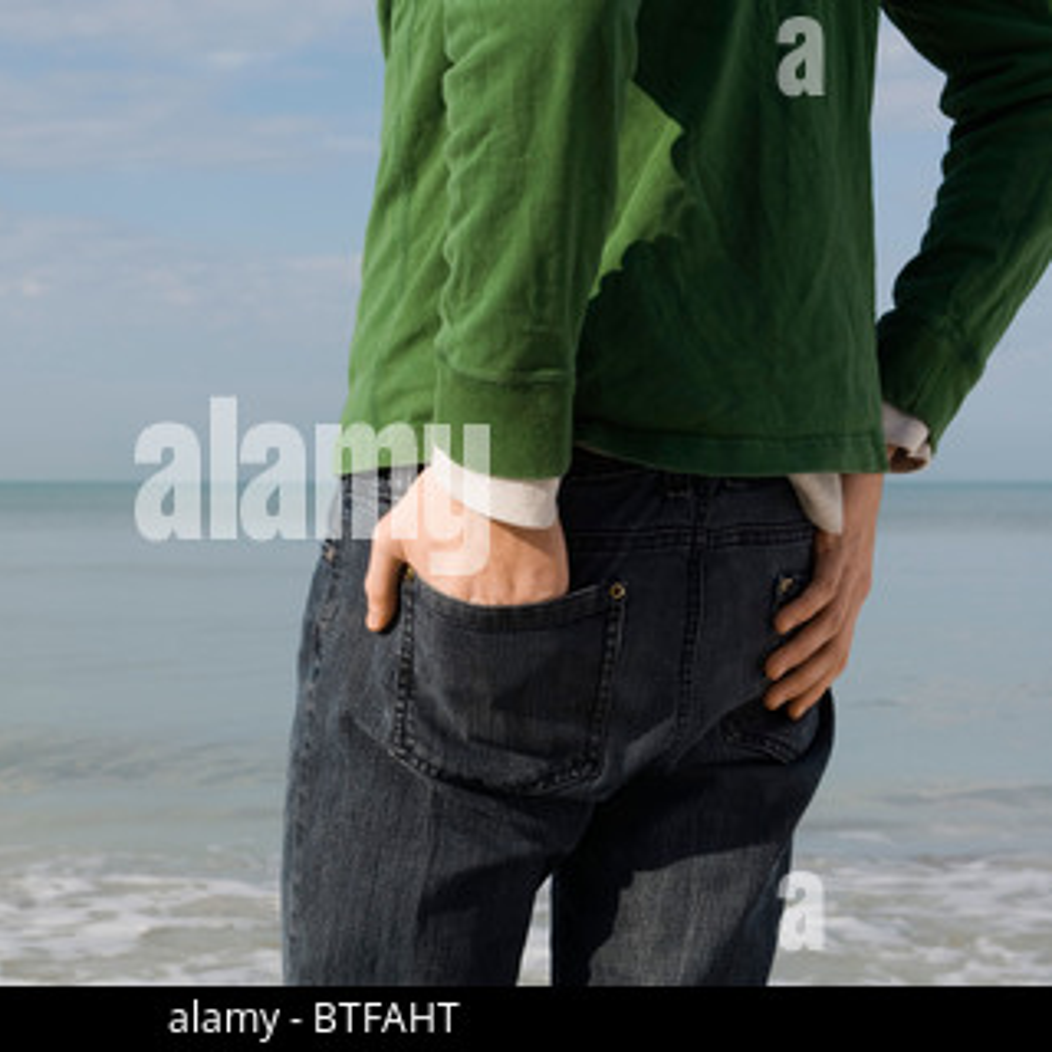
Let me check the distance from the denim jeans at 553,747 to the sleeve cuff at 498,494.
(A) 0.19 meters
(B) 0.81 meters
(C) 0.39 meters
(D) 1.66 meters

(A) 0.19 meters

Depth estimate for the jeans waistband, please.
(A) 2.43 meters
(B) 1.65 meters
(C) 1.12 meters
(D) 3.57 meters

(B) 1.65 meters

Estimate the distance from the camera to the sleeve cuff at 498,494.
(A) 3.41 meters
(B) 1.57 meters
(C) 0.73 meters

(B) 1.57 meters

